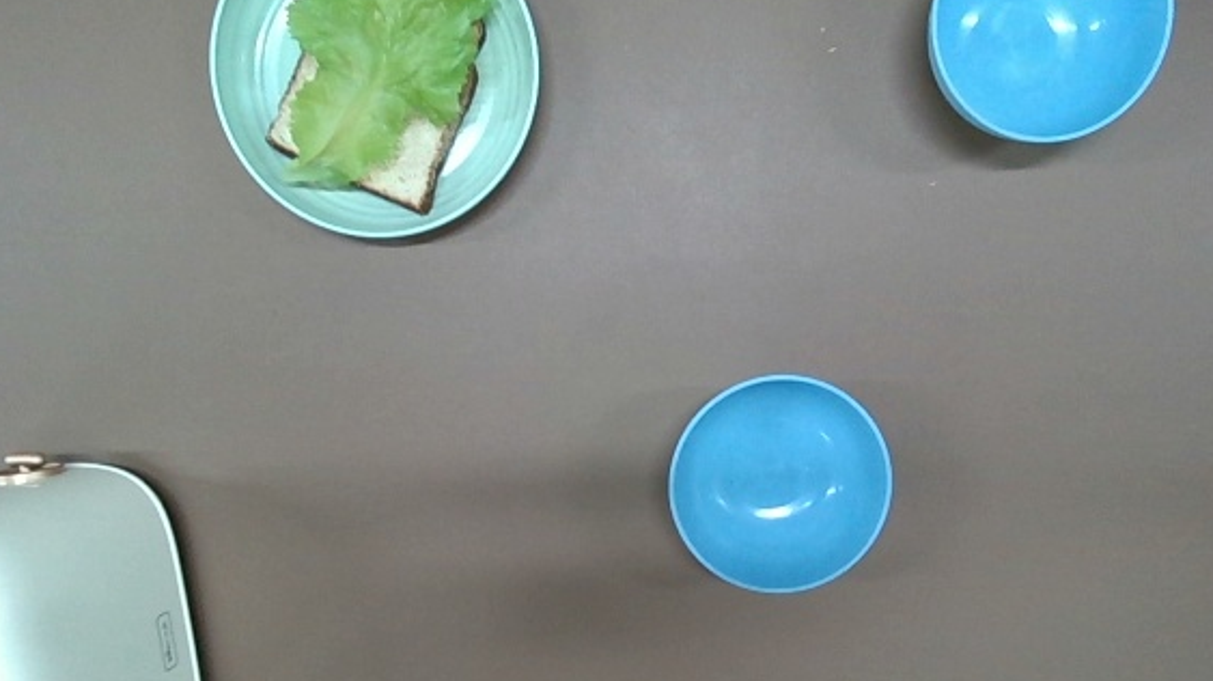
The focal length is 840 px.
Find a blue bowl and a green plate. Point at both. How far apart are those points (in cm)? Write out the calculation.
Blue bowl: at (1050, 18), depth: about 50.1 cm
Green plate: at (255, 50), depth: about 50.8 cm
Gap in the image plane: about 48.4 cm
Depth gap = 50.8 - 50.1 = 0.7 cm
Distance = sqrt(gap in the image plane^2 + depth gap^2) = sqrt(48.4^2 + 0.7^2) = 48.4 cm
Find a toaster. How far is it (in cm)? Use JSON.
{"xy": [70, 673], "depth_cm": 44.2}
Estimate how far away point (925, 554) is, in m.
0.560
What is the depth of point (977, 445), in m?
0.547
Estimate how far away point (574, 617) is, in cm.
57.2
